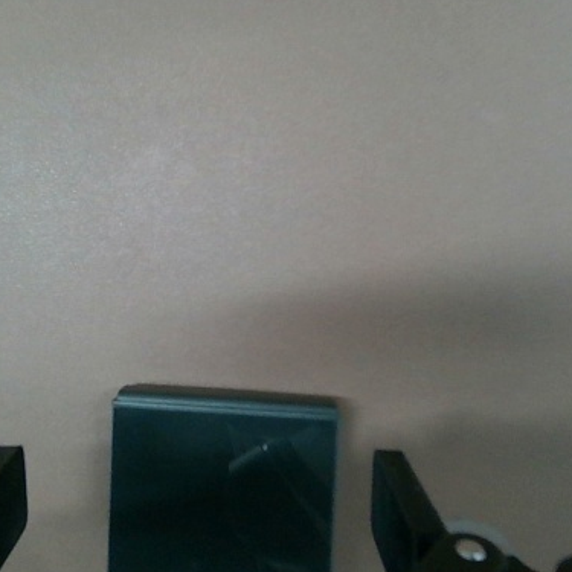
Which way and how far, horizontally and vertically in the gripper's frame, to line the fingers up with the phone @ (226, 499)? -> 0.6 cm to the right; 2.4 cm down
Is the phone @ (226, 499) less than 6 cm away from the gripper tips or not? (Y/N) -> Y
